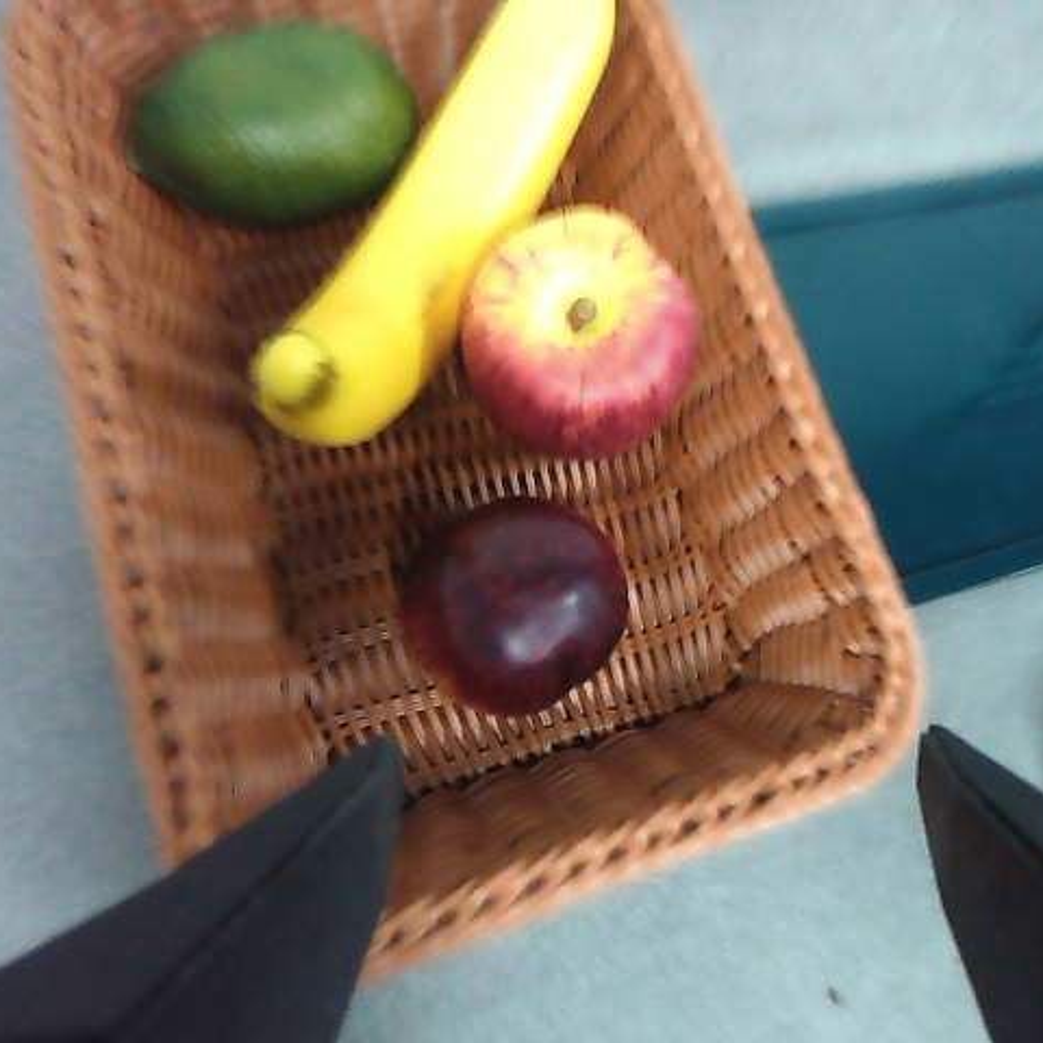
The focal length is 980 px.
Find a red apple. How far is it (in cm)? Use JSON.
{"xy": [579, 331], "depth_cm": 27.2}
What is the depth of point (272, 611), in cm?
28.8
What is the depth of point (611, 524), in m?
0.33
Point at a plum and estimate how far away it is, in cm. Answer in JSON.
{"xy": [511, 605], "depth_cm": 24.8}
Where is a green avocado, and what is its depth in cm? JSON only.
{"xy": [274, 118], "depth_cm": 28.9}
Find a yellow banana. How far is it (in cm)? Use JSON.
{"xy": [440, 209], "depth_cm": 29.2}
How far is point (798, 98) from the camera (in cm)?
40.9
